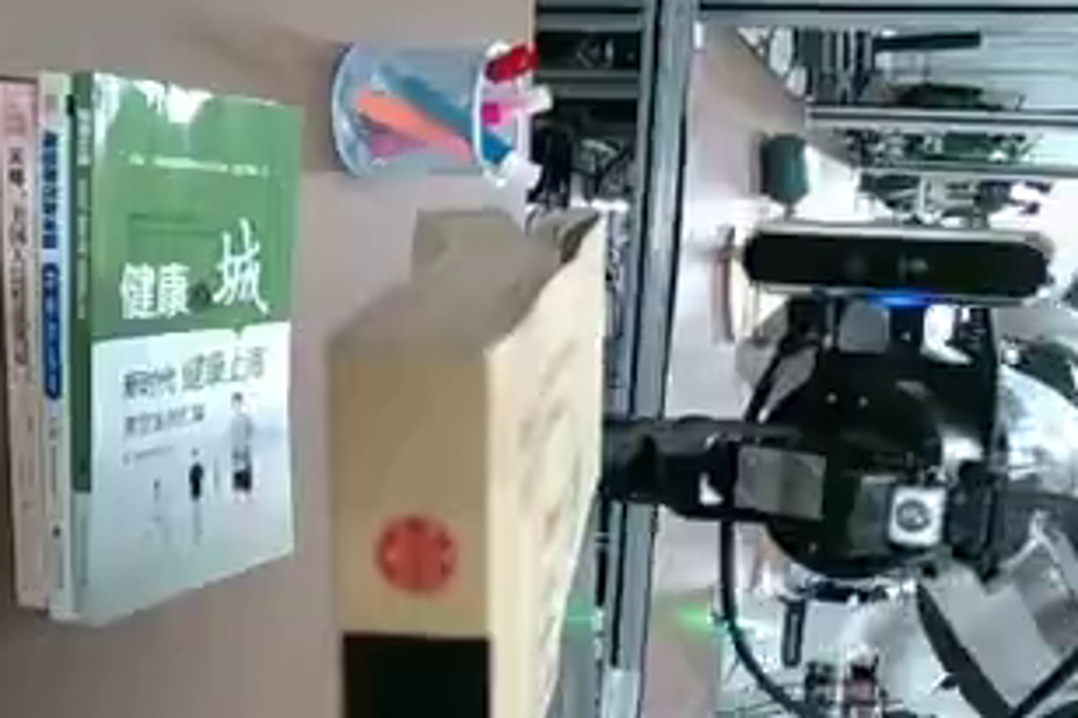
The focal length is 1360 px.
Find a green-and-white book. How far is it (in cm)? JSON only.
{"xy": [183, 176], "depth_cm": 62.3}
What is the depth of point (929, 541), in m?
0.456
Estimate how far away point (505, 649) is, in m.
0.095
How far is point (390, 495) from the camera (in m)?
0.090
